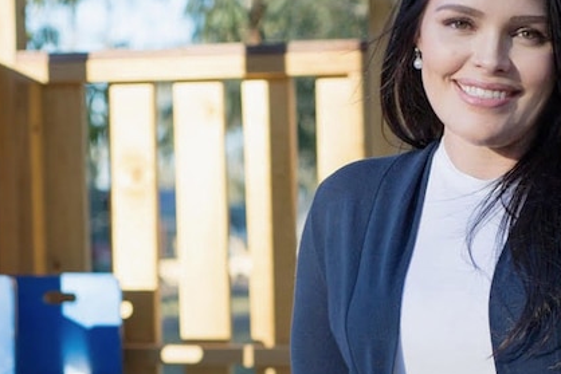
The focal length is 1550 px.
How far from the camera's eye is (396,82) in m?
2.36

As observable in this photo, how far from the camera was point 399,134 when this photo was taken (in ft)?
7.89

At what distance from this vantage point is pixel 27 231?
16.2ft

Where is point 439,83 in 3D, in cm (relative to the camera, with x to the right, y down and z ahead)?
(22, -15, 218)

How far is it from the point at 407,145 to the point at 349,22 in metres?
9.40

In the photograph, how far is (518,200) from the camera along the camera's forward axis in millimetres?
2108

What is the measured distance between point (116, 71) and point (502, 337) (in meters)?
3.00

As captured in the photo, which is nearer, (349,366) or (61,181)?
(349,366)

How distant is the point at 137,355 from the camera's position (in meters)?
4.81

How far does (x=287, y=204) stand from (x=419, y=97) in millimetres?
2486

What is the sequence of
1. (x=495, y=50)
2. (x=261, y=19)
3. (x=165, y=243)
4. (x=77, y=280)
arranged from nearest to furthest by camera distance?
(x=495, y=50) < (x=77, y=280) < (x=261, y=19) < (x=165, y=243)

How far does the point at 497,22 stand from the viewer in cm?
209

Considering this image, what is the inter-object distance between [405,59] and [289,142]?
2522 millimetres

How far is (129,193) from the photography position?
5.00 meters

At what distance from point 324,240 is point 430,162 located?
19cm

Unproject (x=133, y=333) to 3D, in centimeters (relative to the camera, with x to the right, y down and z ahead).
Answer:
(-46, 46, 486)

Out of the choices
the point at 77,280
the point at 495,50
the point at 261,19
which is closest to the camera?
the point at 495,50

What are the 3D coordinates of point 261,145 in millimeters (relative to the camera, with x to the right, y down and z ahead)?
(-61, -130, 4880)

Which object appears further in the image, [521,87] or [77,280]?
[77,280]

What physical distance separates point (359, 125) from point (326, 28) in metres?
7.19

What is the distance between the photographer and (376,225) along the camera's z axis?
221cm

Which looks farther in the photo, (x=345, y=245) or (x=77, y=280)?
(x=77, y=280)

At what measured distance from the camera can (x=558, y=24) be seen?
208cm
